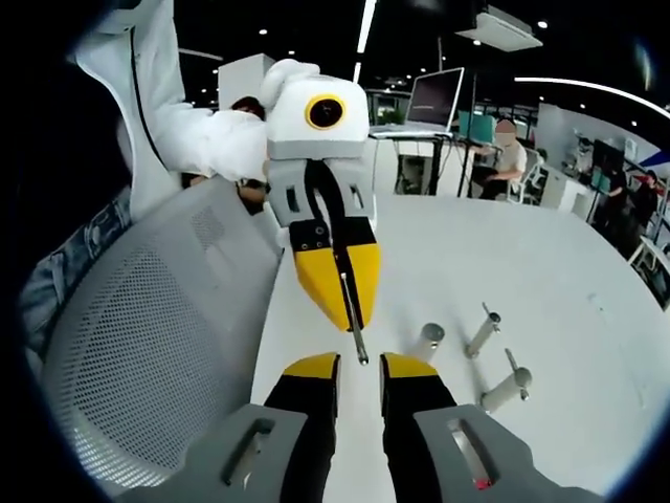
[request] does the camera sit more than 20 cm from the spot seen at (354, 320)
[reply] nope
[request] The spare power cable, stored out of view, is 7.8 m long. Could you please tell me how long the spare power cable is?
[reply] The spare power cable is 7.8 m long.
[request] Guess how far point (436, 149) is from the lens. [cm] Number only.
[reply] 77
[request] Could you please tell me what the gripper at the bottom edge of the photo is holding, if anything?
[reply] The gripper at the bottom edge does not appear to be holding anything, as its jaws are open with a gap between them.
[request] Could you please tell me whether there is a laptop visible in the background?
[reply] Yes, there is an open laptop in the background.
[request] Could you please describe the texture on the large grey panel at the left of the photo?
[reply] The grey panel is covered with a pattern of many small holes, like a mesh.
